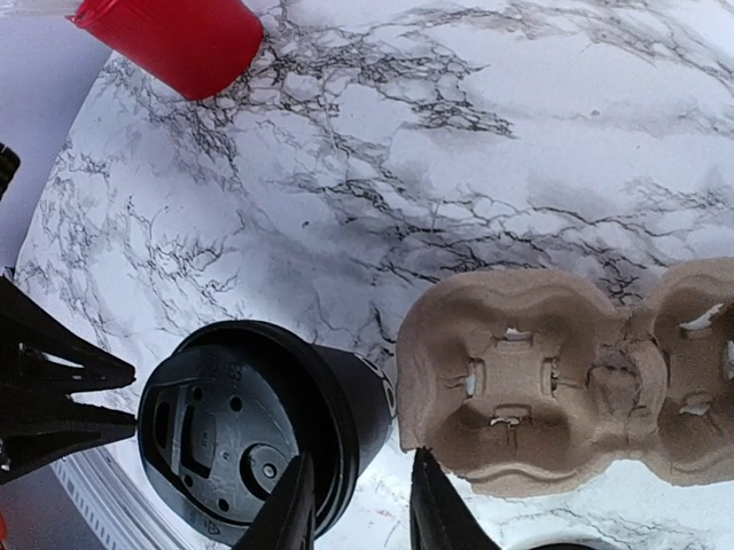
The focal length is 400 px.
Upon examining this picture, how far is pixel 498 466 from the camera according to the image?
154mm

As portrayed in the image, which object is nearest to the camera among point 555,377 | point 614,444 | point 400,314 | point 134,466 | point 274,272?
point 614,444

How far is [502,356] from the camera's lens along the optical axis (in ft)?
0.649

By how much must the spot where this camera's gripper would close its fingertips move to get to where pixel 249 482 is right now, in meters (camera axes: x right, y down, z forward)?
(-0.036, 0.015, 0.017)

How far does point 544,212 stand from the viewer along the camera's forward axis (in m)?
0.204

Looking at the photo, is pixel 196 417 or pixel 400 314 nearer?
pixel 196 417

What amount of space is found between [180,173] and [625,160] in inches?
13.26

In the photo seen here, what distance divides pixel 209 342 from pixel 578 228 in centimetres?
19.3

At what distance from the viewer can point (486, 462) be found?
0.159 metres

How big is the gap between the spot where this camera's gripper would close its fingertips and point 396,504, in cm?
14.3

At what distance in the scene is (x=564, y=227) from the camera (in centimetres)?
19.9

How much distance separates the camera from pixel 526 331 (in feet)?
0.628

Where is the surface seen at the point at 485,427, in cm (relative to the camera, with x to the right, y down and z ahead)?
(6.6, 8.1, 18.6)

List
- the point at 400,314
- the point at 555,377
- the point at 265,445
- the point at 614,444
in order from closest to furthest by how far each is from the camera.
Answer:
1. the point at 265,445
2. the point at 614,444
3. the point at 555,377
4. the point at 400,314

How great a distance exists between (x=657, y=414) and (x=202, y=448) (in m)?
0.186

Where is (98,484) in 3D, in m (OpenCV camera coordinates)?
(-0.268, 0.220, 0.307)

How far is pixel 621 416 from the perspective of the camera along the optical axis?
139 mm

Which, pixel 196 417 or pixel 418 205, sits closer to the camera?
pixel 196 417

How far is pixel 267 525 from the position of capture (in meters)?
0.063

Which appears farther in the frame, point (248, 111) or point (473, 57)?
point (248, 111)

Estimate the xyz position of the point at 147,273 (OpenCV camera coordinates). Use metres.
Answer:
(-0.182, 0.001, 0.311)

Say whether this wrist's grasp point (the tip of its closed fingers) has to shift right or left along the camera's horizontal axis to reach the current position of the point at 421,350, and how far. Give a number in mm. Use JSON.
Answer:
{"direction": "right", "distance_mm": 28}

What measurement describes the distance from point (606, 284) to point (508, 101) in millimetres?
126

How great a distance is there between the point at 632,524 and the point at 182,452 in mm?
233

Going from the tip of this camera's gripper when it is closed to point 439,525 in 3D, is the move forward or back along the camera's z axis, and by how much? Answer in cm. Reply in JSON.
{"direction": "back", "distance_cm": 3.1}

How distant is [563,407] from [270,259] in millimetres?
203

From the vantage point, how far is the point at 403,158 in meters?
0.241
